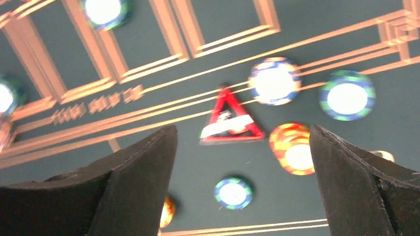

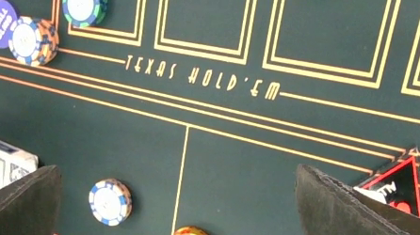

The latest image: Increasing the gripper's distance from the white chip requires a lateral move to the right.
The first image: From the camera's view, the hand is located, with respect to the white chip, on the left.
